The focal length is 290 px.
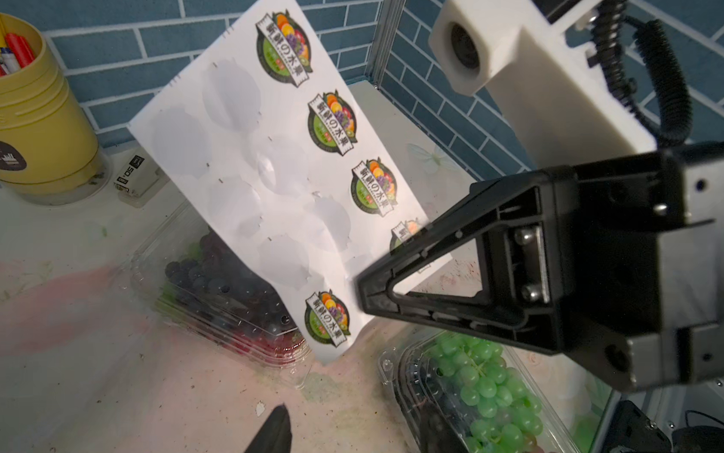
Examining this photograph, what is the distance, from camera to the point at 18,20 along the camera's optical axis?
0.923 ft

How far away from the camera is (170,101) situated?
115 mm

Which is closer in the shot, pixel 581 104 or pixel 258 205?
pixel 581 104

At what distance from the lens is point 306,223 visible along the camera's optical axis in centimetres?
13.2

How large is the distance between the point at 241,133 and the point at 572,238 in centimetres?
13.4

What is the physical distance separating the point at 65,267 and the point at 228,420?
0.810 ft

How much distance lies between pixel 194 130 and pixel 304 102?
4.6 centimetres

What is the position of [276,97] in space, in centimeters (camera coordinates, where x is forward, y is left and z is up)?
(12.1, 3.5, 4.9)

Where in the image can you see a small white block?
(138, 177)

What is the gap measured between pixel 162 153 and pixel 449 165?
22.96 inches

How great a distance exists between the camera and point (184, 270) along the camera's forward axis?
27.5 cm

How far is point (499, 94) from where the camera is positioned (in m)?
0.125

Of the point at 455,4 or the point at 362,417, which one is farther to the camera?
the point at 362,417

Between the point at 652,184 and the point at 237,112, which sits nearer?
the point at 652,184

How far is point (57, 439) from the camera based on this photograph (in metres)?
0.240

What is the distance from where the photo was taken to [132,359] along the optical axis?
0.288 meters

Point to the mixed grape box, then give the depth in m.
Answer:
(486, 392), 0.285 m

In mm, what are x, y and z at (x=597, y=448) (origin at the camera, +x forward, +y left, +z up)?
(361, -300, -264)

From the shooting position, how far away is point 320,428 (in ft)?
0.985
